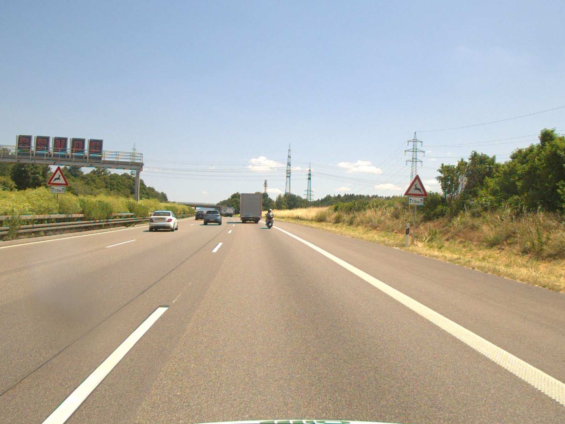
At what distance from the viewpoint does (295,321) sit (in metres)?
7.88

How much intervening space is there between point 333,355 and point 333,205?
69910mm

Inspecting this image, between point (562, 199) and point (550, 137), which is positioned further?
point (550, 137)

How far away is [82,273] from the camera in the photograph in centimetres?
1344

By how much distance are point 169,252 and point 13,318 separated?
1246cm

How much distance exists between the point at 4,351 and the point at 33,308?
2752 millimetres

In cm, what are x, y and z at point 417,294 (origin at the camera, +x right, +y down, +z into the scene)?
(250, 145, 1057)

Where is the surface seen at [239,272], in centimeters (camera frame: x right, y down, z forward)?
(-107, 143, 1403)

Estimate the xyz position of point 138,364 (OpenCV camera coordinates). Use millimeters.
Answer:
(-1432, 1440, 5657)

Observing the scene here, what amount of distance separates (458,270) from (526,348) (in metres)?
8.92

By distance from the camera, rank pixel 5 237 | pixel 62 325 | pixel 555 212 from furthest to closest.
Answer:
pixel 5 237
pixel 555 212
pixel 62 325

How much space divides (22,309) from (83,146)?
5740 cm

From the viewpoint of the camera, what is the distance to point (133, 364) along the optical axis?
565cm

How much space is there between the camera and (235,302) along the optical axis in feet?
30.6

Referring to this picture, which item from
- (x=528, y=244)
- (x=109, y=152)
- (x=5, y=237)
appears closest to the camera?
(x=528, y=244)

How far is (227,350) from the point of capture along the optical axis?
6.22m

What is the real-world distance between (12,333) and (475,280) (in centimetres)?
974

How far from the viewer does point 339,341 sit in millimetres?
6749

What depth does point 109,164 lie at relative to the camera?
61.7 metres

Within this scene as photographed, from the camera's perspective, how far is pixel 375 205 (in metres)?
51.5

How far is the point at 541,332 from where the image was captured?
7.39 meters

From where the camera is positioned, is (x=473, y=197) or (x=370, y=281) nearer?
(x=370, y=281)
